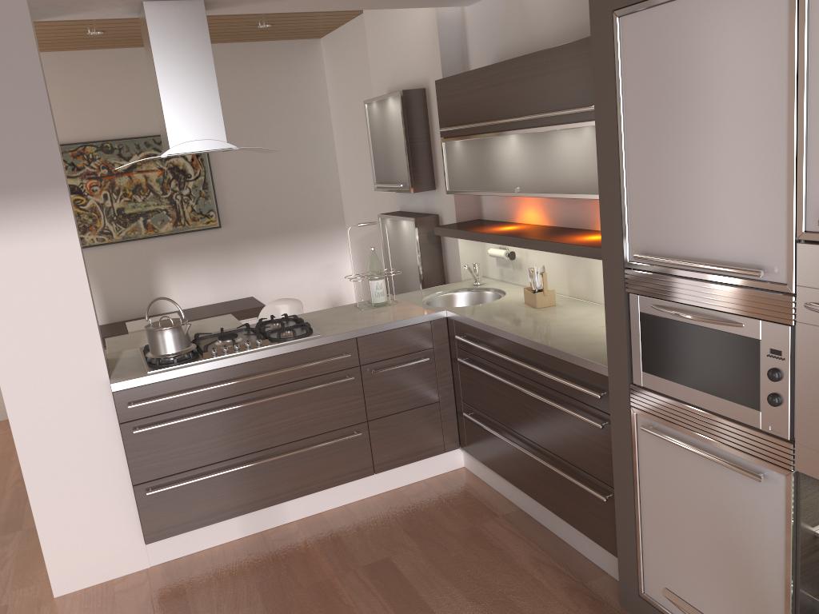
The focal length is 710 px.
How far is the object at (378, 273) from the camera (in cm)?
380.6
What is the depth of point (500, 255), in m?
3.926
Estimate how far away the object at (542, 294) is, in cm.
346.3
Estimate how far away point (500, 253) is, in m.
3.916
